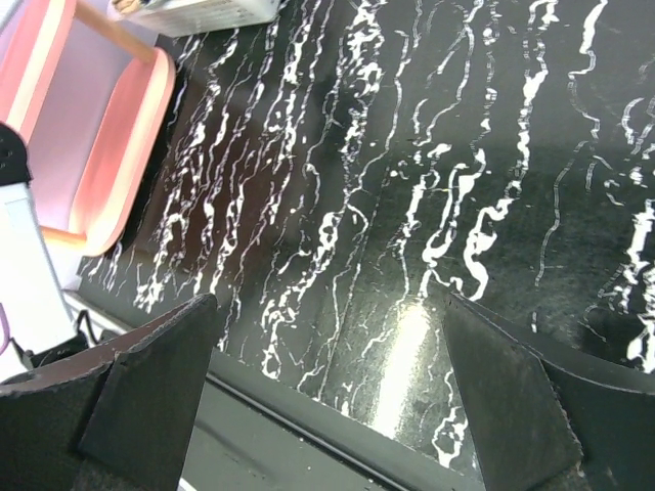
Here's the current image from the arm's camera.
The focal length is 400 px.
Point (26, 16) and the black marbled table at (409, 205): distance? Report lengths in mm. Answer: 651
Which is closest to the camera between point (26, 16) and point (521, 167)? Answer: point (521, 167)
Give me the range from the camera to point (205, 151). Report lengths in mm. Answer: 621
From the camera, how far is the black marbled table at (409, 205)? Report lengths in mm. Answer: 416
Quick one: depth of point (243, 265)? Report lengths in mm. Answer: 524
